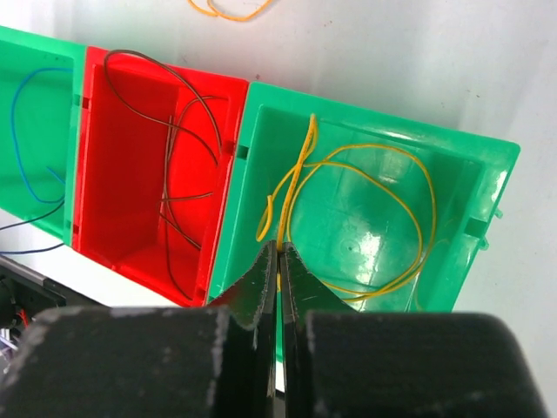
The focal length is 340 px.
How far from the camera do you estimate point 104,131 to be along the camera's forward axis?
0.233m

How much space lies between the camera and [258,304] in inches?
3.21

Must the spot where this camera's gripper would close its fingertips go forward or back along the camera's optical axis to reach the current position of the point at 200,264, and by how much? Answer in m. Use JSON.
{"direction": "forward", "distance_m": 0.048}

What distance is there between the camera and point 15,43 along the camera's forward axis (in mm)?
264

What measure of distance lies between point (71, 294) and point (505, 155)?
1.425 feet

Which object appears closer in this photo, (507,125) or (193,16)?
(507,125)

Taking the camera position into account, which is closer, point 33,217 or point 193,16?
point 193,16

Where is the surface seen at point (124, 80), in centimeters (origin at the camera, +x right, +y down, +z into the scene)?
(-10.7, -8.9, 22.9)

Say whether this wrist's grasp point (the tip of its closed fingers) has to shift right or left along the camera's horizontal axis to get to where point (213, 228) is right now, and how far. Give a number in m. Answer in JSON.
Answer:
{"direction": "left", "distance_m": 0.037}

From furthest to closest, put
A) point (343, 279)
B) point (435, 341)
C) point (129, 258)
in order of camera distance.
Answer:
point (129, 258) > point (343, 279) > point (435, 341)

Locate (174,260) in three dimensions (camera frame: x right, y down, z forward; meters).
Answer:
(-0.091, 0.042, 0.286)

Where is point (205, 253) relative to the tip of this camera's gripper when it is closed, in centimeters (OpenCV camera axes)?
(-4.2, 0.7, 4.5)

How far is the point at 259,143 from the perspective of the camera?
17.8 cm

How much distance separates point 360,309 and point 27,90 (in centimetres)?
33.0

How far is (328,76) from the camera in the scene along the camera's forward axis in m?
0.228

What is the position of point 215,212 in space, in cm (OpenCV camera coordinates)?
(-3.7, 0.0, 18.8)

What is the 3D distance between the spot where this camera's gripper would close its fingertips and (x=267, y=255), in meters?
0.027

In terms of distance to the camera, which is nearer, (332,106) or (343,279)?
(332,106)

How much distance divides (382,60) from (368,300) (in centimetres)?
15.8

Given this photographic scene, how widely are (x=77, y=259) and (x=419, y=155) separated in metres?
0.364

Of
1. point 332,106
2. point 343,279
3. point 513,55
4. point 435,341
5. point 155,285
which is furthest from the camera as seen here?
point 155,285

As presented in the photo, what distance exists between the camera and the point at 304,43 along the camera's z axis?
0.231m

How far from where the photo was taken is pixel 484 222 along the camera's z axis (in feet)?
0.441

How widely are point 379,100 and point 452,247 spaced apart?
0.116 meters

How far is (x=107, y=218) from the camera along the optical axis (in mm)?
258

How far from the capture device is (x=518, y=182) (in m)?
0.192

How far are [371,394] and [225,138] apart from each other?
0.162 m
